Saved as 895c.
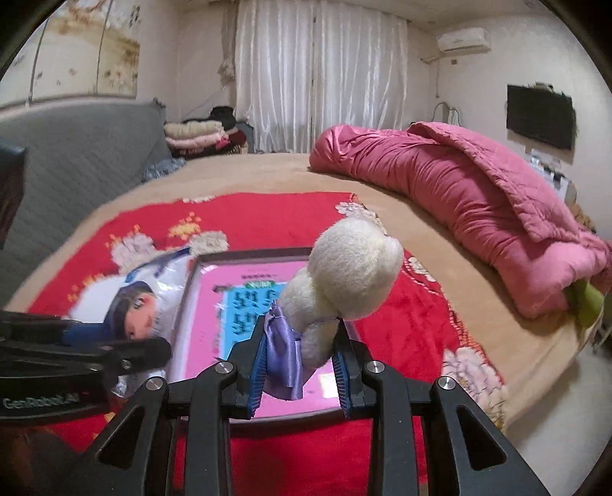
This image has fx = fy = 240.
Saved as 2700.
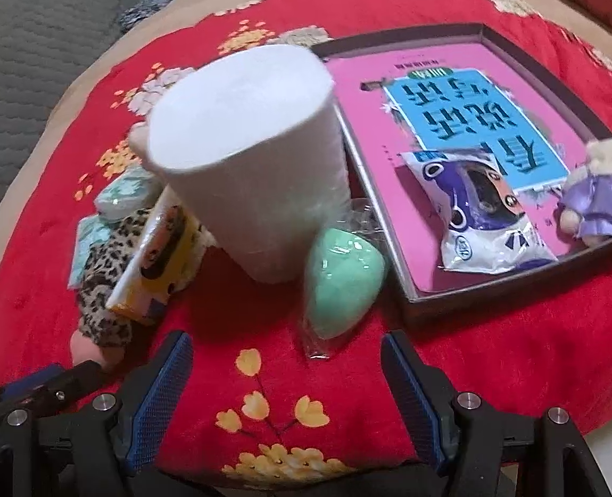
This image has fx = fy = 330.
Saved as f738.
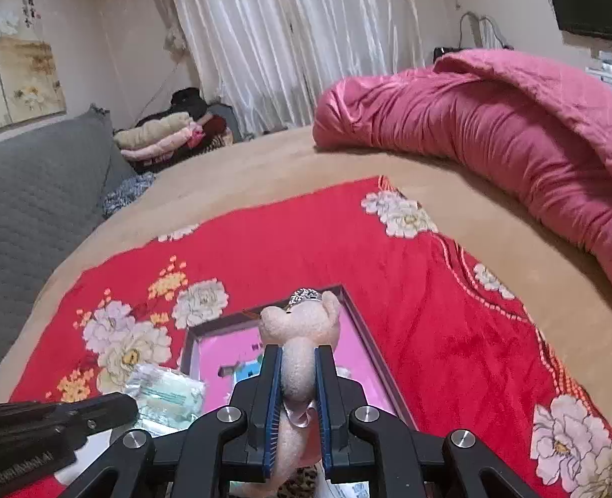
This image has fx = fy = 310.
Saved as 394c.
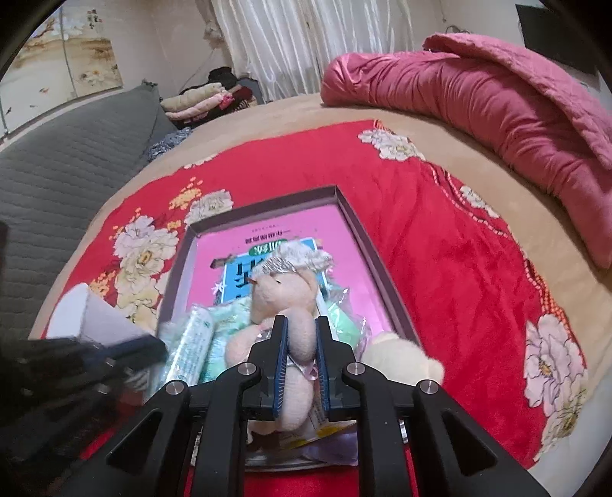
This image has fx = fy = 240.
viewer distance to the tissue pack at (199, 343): 148 millimetres
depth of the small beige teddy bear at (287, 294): 147 millimetres
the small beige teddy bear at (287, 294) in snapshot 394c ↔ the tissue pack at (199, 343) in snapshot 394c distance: 73 millimetres
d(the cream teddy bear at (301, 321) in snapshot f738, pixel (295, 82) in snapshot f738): 2899 millimetres
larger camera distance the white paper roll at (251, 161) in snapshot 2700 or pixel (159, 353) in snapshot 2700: the white paper roll at (251, 161) in snapshot 2700
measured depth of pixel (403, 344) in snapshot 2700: 105 millimetres
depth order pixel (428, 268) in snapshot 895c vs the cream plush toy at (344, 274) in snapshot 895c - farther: pixel (428, 268) in snapshot 895c
